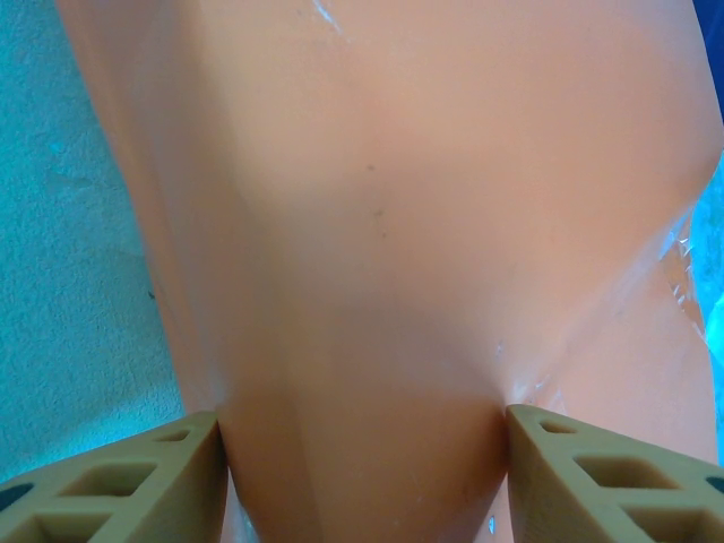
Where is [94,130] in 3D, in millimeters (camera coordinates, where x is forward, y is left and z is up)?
(103, 62, 33)

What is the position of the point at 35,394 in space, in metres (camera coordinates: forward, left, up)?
(0.097, 0.071, -0.028)

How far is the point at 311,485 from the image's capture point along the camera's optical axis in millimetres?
78

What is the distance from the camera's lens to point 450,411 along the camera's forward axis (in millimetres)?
89

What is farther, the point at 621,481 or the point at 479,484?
the point at 479,484

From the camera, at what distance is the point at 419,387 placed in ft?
0.28

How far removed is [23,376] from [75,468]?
0.04 meters

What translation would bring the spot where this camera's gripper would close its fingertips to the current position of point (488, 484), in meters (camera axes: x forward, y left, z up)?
(0.000, -0.027, -0.012)

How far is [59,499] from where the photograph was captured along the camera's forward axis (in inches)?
2.41

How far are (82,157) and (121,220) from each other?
16mm

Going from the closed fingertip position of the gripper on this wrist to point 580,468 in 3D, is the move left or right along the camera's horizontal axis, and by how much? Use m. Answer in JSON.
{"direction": "right", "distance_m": 0.033}

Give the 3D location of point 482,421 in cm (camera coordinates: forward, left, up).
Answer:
(9.4, -2.7, -3.3)

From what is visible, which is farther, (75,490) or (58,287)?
(58,287)

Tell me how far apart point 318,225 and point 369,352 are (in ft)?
0.08

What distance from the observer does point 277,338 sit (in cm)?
8.0

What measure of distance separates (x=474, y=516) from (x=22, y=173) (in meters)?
0.12

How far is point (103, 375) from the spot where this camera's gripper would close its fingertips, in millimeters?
63

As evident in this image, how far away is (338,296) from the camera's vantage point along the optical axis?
0.08m

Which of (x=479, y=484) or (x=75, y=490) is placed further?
(x=479, y=484)

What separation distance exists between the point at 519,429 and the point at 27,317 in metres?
0.10

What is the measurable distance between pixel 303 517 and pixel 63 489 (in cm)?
3.9

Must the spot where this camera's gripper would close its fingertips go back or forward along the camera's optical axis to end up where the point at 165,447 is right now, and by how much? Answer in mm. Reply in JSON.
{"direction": "back", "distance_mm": 18}

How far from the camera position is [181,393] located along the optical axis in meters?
0.12

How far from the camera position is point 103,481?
0.07 metres

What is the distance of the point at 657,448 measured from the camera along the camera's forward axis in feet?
0.23
